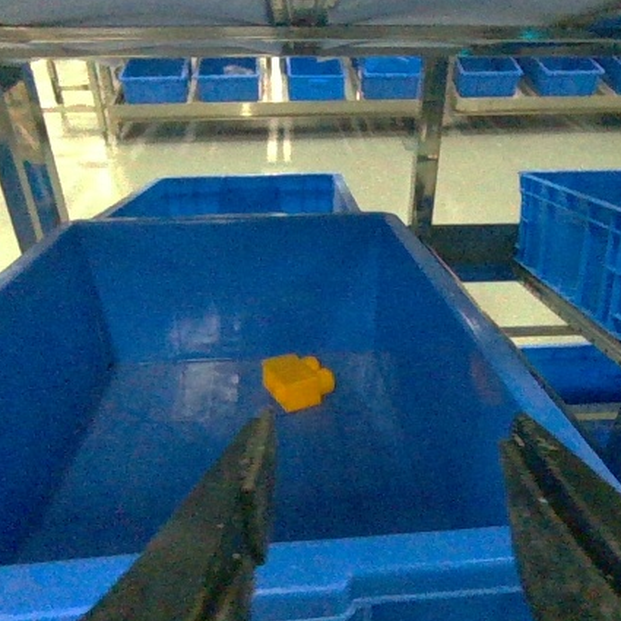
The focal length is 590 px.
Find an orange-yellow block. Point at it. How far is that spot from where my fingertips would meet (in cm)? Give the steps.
Where the fingertips would meet: pixel (383, 442), depth ≈ 10.0 cm
Orange-yellow block: pixel (297, 379), depth ≈ 58.7 cm
Forward = object depth − fingertip depth = 58.7 − 10.0 = 48.7 cm
Right of the fingertips ≈ -4.3 cm
Down from the fingertips ≈ 4.8 cm
Straight-line distance = √(forward² + right² + down²) = √(48.7² + (-4.3)² + 4.8²) = 49.1 cm
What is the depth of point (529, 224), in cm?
103.2
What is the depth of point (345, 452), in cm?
52.9
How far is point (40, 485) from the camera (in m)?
0.47
